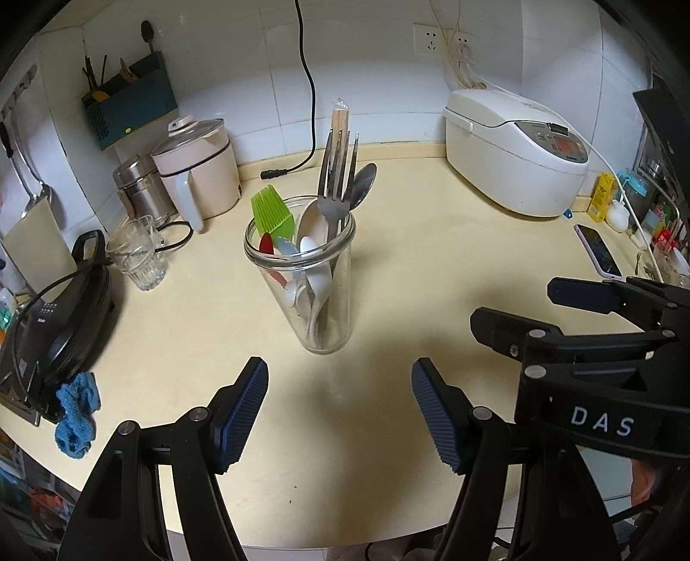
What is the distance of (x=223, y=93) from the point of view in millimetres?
429

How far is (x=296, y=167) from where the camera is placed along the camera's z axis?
58.9 centimetres

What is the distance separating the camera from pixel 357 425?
233 mm

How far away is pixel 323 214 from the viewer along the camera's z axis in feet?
0.62

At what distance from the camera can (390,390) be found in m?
0.25

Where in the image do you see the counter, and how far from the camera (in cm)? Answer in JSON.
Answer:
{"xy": [431, 267], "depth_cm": 35.5}

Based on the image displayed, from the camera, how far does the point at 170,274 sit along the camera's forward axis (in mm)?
409

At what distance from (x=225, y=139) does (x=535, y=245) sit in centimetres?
61.9

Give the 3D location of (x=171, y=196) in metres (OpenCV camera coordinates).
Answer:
(-0.340, -0.196, 0.437)

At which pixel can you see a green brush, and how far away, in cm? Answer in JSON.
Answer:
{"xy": [273, 212], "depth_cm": 19.4}

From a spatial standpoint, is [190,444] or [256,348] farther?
[256,348]

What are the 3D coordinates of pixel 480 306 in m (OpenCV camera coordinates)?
(0.181, 0.018, 0.305)

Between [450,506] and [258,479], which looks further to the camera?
[258,479]

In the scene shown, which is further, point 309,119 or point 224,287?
point 309,119

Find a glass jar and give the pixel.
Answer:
(317, 276)

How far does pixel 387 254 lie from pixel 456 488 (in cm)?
31.5

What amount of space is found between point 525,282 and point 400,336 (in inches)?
8.51

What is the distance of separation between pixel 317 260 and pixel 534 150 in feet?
1.30

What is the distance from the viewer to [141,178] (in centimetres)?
42.0

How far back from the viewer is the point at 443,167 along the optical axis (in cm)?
56.9
